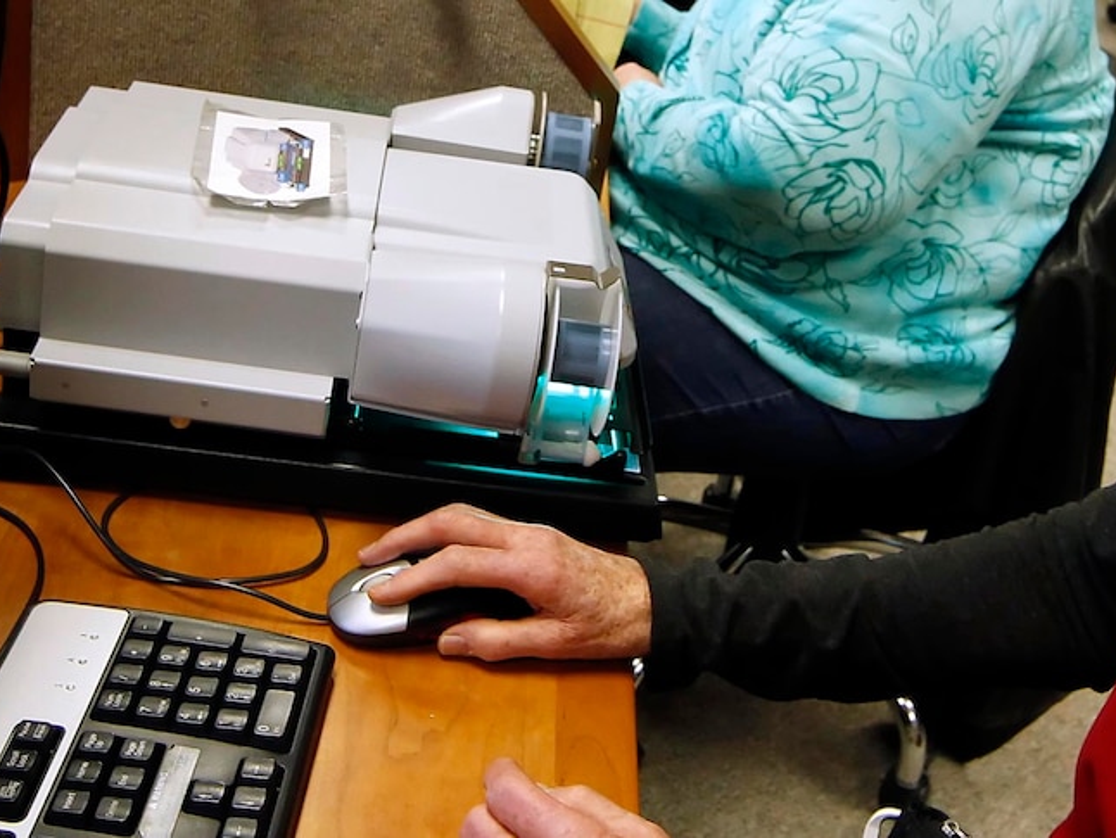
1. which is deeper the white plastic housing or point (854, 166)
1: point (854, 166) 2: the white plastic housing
1
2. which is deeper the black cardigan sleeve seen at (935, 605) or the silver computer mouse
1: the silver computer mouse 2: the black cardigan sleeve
2
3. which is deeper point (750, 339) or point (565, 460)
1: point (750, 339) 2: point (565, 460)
1
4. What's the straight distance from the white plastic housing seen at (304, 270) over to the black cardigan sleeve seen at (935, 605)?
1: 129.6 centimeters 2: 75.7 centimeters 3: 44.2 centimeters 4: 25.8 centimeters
3
